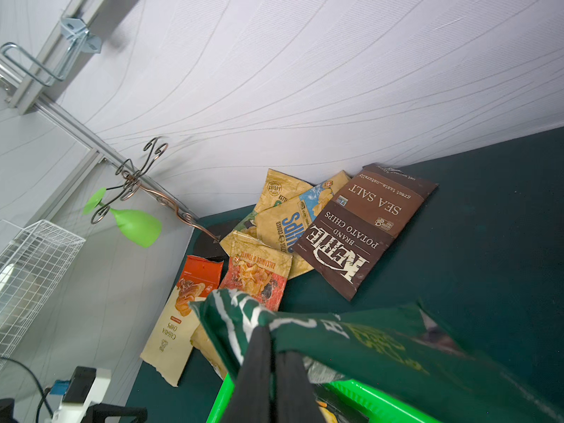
Query: What depth would a depth sensor at the camera report for the spot at pixel (175,230)? In millimeters, please. Reply in plain English.
Result: 852 mm or so.
Query: How far back from the spot at pixel (448,227) is the spot at pixel (214,142) along the optical axis? In millimeters, please. Reply in plain English.
Result: Roughly 150 mm.
Query: What distance separates the spot at pixel (260,98) from the camera? In millimeters, please. Reply in plain English.
Result: Its depth is about 509 mm.
Query: what's the real distance the spot at pixel (299,298) to the spot at pixel (260,98)
In millimeters, please. Reply in plain English.
Result: The distance is about 419 mm.
